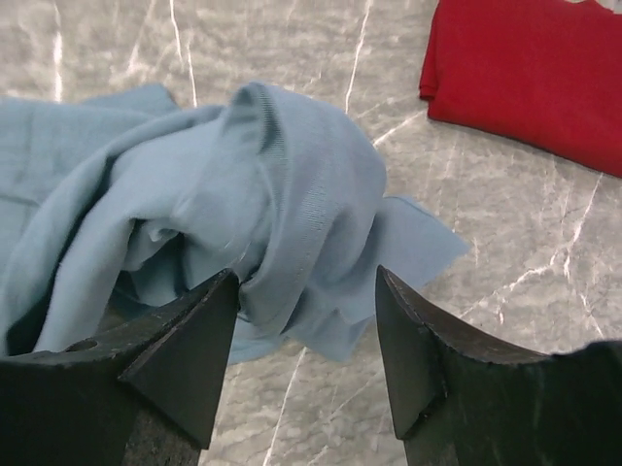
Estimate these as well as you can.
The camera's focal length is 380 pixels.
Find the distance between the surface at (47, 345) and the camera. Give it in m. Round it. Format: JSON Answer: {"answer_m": 0.19}
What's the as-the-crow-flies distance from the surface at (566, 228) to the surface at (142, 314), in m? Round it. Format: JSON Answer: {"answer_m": 0.39}
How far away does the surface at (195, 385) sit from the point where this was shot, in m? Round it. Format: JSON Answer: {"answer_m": 0.10}
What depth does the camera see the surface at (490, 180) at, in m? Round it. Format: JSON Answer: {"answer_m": 0.37}
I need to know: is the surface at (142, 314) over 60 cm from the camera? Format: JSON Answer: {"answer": false}
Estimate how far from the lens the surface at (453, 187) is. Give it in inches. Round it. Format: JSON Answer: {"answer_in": 14}
